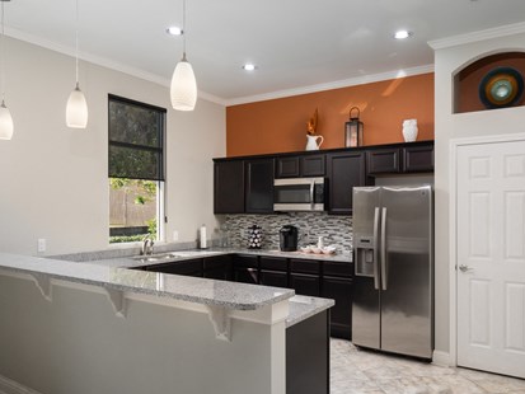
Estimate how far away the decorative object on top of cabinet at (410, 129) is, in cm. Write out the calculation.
Edges: (410, 119), (410, 142)
Physical size ≈ 24.8 cm
Size in pixels = 142 - 119 = 23 px
Focal length ≈ 420 px
Distance = focal length × physical size / size in pixels = 420 × 24.8 / 23 = 452.9 cm
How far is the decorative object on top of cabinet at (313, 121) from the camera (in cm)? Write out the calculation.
Edges: (316, 108), (312, 135)
Physical size ≈ 34.3 cm
Size in pixels = √((316 - 312)² + (135 - 108)²) = 27 px
Distance = focal length × physical size / size in pixels = 420 × 34.3 / 27 = 533.6 cm
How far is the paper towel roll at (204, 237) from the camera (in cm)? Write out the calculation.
Edges: (203, 225), (203, 248)
Physical size ≈ 30.8 cm
Size in pixels = 248 - 225 = 23 px
Distance = focal length × physical size / size in pixels = 420 × 30.8 / 23 = 562.4 cm
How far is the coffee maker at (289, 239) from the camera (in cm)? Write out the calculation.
Edges: (288, 224), (288, 251)
Physical size ≈ 35.5 cm
Size in pixels = 251 - 224 = 27 px
Distance = focal length × physical size / size in pixels = 420 × 35.5 / 27 = 552.2 cm
